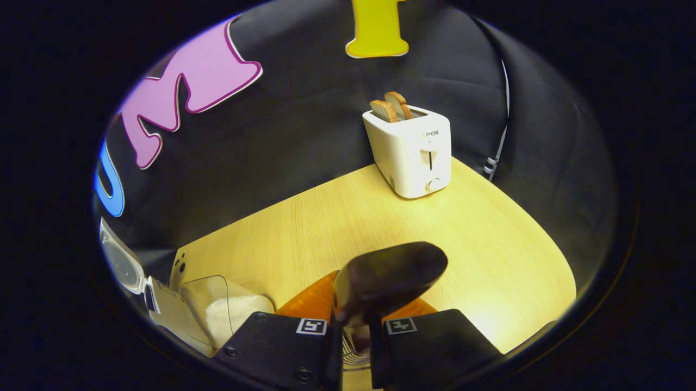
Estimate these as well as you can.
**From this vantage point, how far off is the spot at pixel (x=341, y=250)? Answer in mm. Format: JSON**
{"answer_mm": 305}

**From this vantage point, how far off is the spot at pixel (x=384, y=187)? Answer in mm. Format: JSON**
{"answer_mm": 399}

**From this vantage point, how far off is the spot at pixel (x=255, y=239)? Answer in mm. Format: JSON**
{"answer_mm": 389}

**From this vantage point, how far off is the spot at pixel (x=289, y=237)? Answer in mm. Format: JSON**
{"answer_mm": 363}

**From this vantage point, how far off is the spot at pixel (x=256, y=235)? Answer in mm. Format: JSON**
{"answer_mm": 399}

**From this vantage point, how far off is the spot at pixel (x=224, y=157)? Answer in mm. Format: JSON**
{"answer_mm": 297}

